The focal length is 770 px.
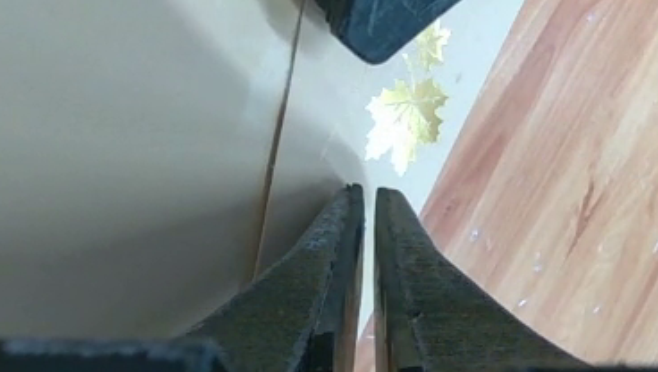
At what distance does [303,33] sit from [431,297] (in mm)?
60

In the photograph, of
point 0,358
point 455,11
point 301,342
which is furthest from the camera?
point 455,11

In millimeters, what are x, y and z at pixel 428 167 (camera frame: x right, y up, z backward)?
(22, 4, -171)

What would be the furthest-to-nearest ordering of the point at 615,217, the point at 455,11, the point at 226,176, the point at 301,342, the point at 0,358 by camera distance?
the point at 615,217, the point at 455,11, the point at 226,176, the point at 301,342, the point at 0,358

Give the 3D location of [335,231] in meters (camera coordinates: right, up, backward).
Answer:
(0.001, -0.007, -0.118)

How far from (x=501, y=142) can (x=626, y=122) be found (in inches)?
2.84

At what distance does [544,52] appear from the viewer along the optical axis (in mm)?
194

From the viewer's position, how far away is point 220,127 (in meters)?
0.128

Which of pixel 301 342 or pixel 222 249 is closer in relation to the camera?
pixel 301 342

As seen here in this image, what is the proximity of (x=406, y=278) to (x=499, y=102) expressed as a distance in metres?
0.097

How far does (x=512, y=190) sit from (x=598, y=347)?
0.104m

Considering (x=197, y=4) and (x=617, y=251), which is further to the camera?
(x=617, y=251)

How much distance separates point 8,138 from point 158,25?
0.087 feet

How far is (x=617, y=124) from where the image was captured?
0.773ft

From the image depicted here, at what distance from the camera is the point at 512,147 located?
0.195 metres

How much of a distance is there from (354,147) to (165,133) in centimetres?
4.3

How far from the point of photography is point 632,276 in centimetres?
28.0

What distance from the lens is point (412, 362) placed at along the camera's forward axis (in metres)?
0.074

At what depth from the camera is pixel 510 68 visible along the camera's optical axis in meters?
0.185

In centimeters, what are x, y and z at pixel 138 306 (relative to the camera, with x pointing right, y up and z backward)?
(-3.0, -1.9, -12.7)

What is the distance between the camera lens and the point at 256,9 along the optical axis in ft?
0.411

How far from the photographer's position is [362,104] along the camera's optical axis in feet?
0.491

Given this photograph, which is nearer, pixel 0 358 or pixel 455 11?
pixel 0 358
